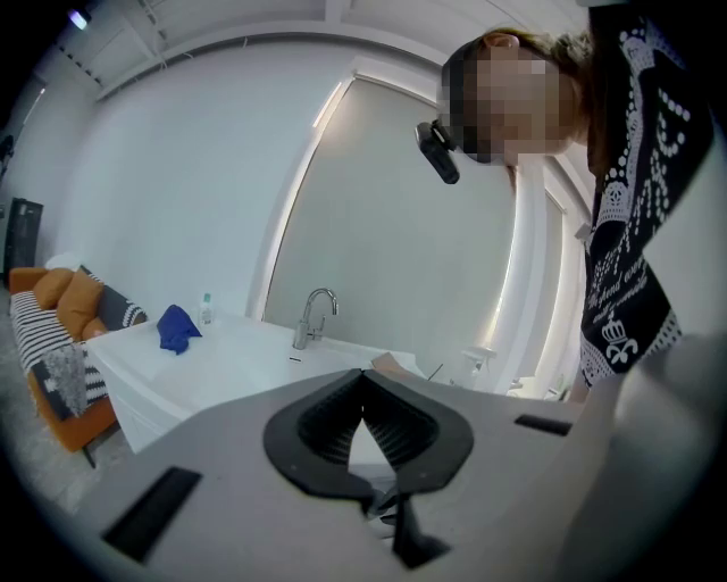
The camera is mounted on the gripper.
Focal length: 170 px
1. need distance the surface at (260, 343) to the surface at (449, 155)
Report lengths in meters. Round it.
Roughly 0.73 m in a straight line.
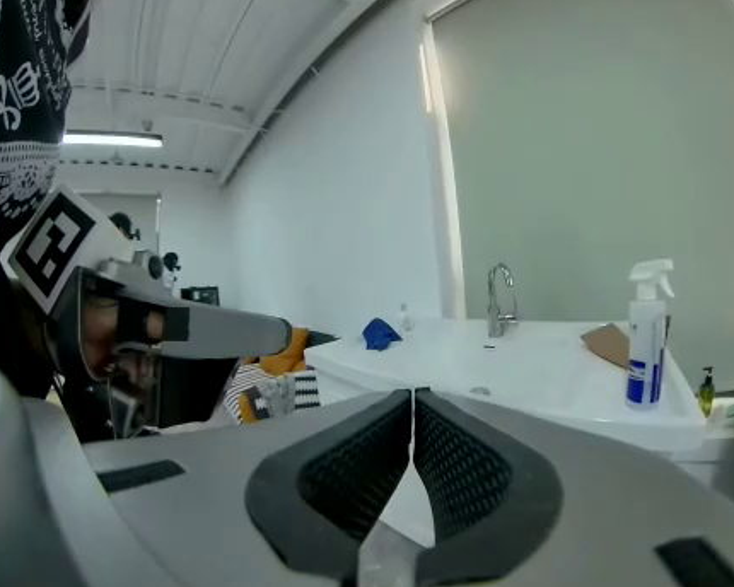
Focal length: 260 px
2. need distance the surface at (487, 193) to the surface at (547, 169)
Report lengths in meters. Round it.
Roughly 0.28 m in a straight line.
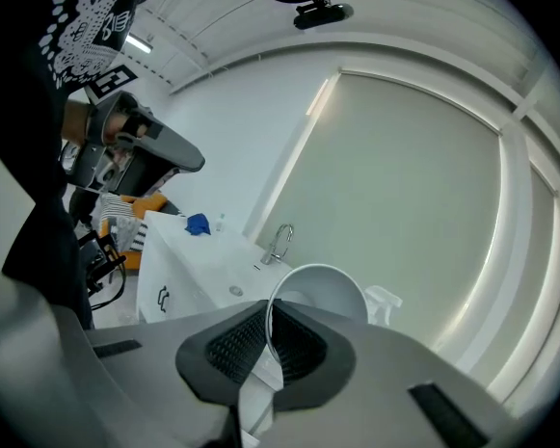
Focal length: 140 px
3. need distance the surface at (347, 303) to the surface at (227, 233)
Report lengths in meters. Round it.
Roughly 0.89 m in a straight line.
